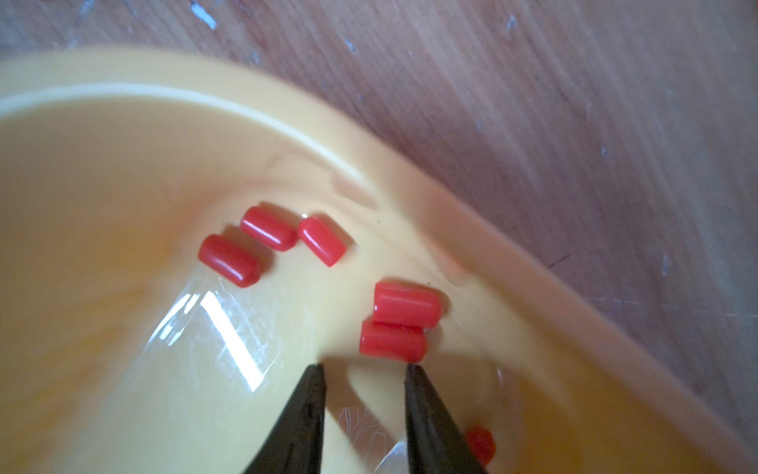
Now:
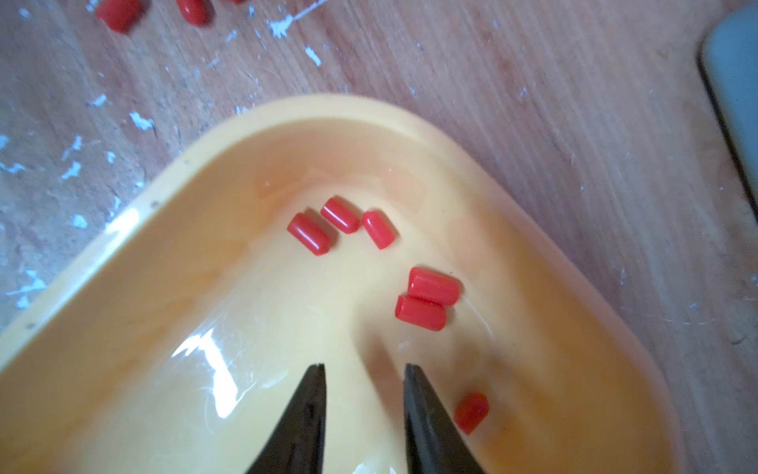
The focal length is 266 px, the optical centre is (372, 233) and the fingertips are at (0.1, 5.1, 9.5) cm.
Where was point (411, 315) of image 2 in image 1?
[380, 345]
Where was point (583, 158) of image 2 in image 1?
[603, 107]
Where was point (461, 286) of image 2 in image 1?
[444, 299]
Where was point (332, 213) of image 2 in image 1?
[256, 228]
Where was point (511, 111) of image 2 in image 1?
[495, 54]
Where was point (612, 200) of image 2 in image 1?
[647, 162]
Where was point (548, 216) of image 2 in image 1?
[557, 196]
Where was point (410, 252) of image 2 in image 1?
[371, 264]
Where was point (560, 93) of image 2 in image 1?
[566, 16]
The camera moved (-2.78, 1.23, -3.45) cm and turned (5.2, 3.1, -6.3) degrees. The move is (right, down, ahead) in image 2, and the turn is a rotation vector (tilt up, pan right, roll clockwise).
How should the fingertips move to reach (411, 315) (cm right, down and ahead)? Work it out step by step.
Match in image 1: (380, 345)
Lens distortion: small
With the camera's turn undone = (380, 345) rotated by (-5.2, -3.1, 6.3) degrees = (351, 374)
Shift in x = 351 - 411 = -60 px
Pixels from centre = 351 - 372 = -21 px
Depth = (focal length · move right - pixels from centre · move ahead) / shift = (266 · (-2.78) - (-21) · (-3.45)) / (-60) = (-739.48 - 72.45) / (-60) = -811.93 / (-60) = 13.5 cm
Right of the camera ≈ 2.0 cm
Down from the camera ≈ 3.9 cm
From the fingertips = (right, down, depth) - fingertips = (2.0, 3.9, 13.5) - (0.1, 5.1, 9.5) = (1.9, -1.2, 4.0) cm
Is that point where the fingertips would close? no
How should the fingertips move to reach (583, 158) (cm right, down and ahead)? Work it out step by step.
Match in image 1: (603, 107)
Lens distortion: small
With the camera's turn undone = (603, 107) rotated by (-5.2, -3.1, 6.3) degrees = (582, 163)
Shift in y = 163 - 158 = 5 px, too small to triangulate
Estimated depth ≈ 14.6 cm
Right of the camera ≈ 11.6 cm
Down from the camera ≈ -3.8 cm
From the fingertips = (right, down, depth) - fingertips = (11.6, -3.8, 14.6) - (0.1, 5.1, 9.5) = (11.5, -8.9, 5.1) cm
Is that point where the fingertips would close? no
